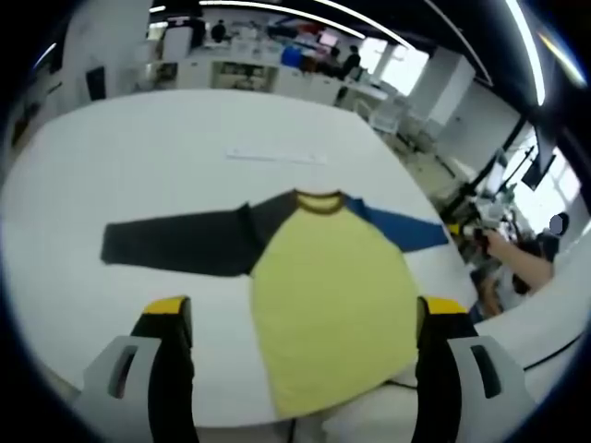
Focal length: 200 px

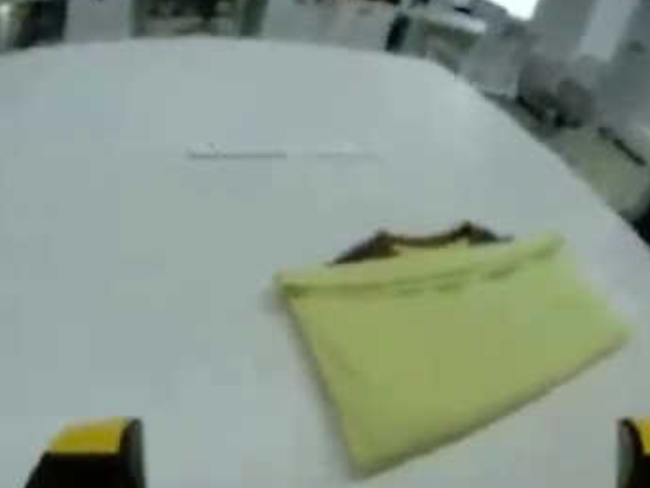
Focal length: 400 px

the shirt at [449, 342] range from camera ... 338 millimetres
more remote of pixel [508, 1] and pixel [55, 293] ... pixel [508, 1]
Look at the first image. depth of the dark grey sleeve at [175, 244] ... 288 millimetres
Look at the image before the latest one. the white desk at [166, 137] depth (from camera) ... 447 millimetres
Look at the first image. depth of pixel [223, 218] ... 354 millimetres
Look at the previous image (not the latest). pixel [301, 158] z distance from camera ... 561 millimetres
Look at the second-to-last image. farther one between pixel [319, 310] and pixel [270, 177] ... pixel [270, 177]
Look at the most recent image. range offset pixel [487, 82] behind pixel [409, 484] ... 1917 millimetres
